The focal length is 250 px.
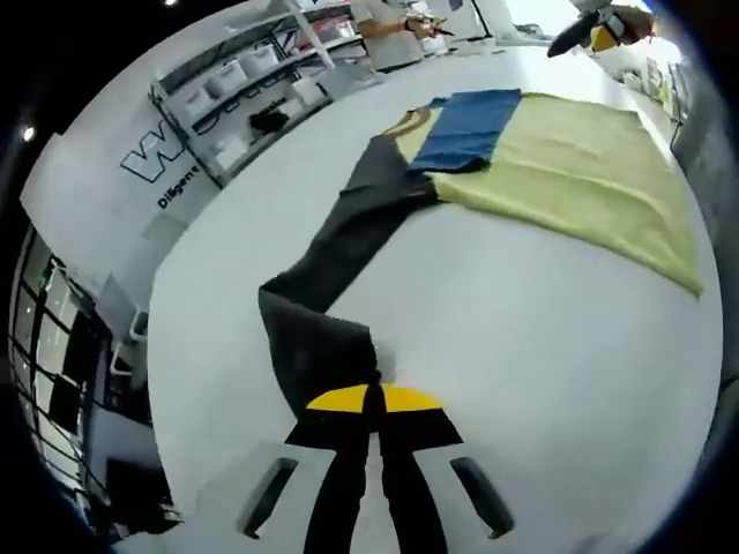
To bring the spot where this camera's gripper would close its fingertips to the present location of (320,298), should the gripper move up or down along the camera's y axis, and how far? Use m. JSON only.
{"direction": "up", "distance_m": 0.033}

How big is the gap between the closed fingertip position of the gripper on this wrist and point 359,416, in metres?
0.04

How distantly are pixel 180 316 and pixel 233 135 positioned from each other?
2086mm

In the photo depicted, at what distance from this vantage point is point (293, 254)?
9.94 inches

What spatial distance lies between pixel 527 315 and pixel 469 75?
73.1 cm

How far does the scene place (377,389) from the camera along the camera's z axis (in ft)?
0.34

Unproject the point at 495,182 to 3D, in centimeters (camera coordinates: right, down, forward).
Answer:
(10.9, -8.4, 19.0)

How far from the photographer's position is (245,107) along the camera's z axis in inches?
73.35

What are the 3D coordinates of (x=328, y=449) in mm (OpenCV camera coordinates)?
(-15, 55, 63)

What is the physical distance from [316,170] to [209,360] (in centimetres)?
33.3

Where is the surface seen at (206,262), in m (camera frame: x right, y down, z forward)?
(-0.314, -0.026, 0.378)

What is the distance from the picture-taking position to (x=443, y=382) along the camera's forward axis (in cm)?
12.1

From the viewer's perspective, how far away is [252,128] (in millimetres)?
1838

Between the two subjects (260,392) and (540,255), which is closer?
(540,255)

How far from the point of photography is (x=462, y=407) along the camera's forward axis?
0.11m

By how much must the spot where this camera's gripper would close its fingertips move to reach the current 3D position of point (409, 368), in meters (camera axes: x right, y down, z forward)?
(0.022, 0.003, 0.009)

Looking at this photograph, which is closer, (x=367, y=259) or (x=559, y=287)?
(x=559, y=287)

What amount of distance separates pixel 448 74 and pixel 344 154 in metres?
0.57

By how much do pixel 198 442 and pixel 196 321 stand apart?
0.570ft

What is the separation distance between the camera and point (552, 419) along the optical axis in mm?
83

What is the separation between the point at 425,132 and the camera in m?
0.30

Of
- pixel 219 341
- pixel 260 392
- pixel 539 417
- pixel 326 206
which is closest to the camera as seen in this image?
pixel 539 417

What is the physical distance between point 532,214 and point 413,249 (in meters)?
0.10

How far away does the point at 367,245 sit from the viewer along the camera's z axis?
0.20 metres

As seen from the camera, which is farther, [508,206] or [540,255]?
[508,206]

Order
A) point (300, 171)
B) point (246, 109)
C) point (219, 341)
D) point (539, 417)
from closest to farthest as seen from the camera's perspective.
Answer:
point (539, 417), point (219, 341), point (300, 171), point (246, 109)

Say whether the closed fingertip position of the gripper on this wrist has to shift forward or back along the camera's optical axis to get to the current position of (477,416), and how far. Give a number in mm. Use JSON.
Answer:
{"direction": "back", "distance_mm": 22}
